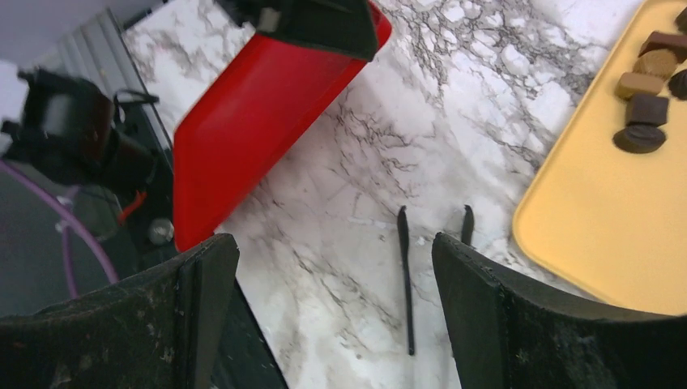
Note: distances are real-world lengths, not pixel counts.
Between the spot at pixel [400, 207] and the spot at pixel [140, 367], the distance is 11.2 in.
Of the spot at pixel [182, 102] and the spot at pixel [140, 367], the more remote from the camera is the spot at pixel [182, 102].
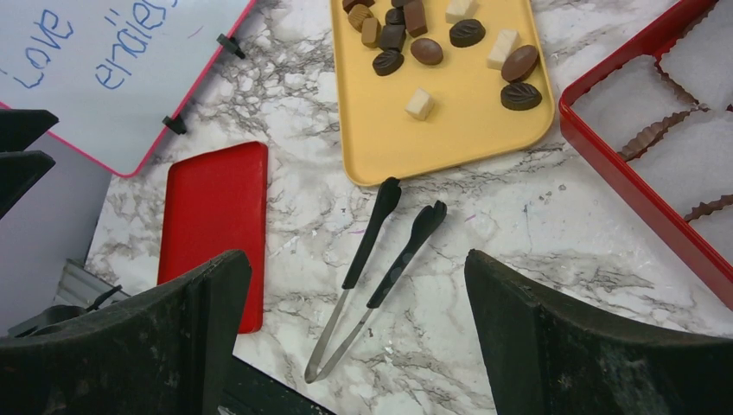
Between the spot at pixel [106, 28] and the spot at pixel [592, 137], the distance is 24.4 in.
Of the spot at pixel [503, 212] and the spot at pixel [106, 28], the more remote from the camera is the spot at pixel [106, 28].
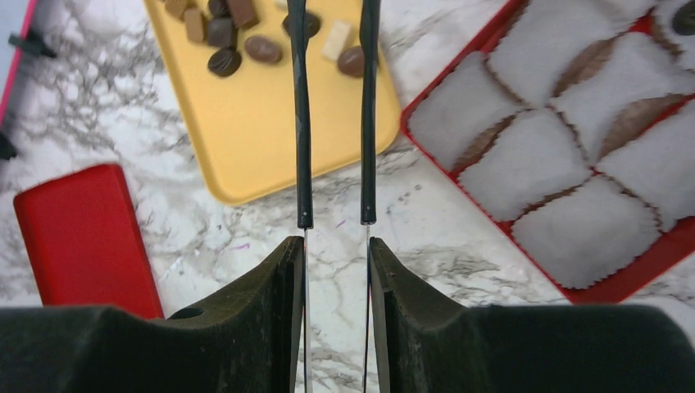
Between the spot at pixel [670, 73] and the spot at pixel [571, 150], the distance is 3.0 in.
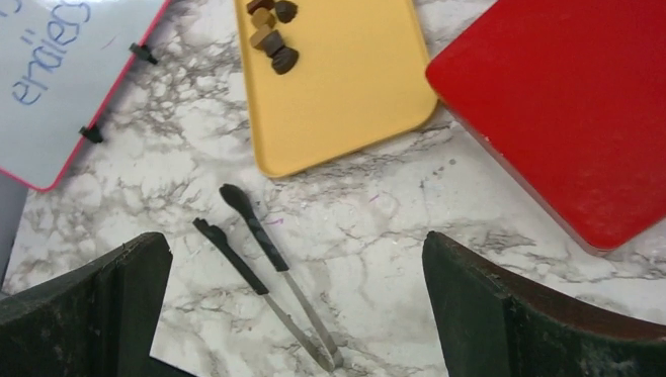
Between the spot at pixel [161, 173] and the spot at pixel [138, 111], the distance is 4.9 in.
